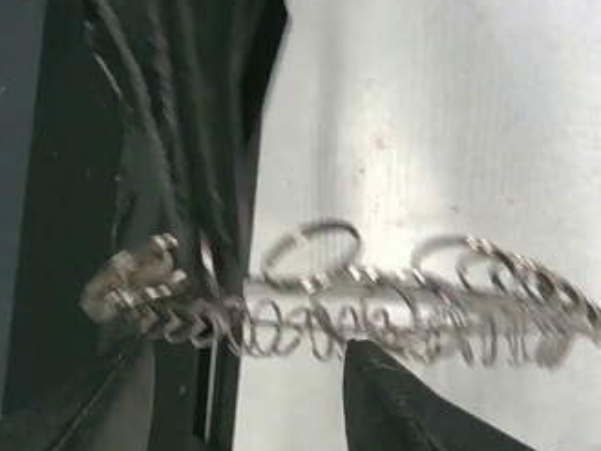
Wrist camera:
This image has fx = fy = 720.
Question: Checking: how far is the spot at pixel (6, 161) from my camera right now?
[a] 88 cm
[b] 46 cm
[c] 169 cm
Answer: b

Question: What is the direct line distance between the spot at pixel (236, 75) and the spot at pixel (6, 161)?
[a] 37 cm
[b] 21 cm
Answer: a

Question: Which is closer to the camera if you compare the spot at pixel (143, 59) and the spot at pixel (198, 433)?
[a] the spot at pixel (198, 433)
[b] the spot at pixel (143, 59)
Answer: b

Question: how far apart the spot at pixel (198, 433) and the spot at pixel (143, 59)
[a] 15 cm
[b] 30 cm
[c] 21 cm
[d] 10 cm
Answer: b

Question: The spot at pixel (236, 75) is how far from the camera?
[a] 7 cm
[b] 13 cm
Answer: b

Question: Please identify which of the spot at pixel (66, 134) and the spot at pixel (391, 55) is nearest the camera.
[a] the spot at pixel (391, 55)
[b] the spot at pixel (66, 134)
Answer: a

Question: What's the range from the camera to the spot at pixel (316, 382)?
[a] 8 cm
[b] 37 cm
[c] 17 cm
Answer: b

Question: Between the spot at pixel (316, 382) and the spot at pixel (66, 134), how far is it?
[a] 22 cm
[b] 10 cm
[c] 5 cm
Answer: a

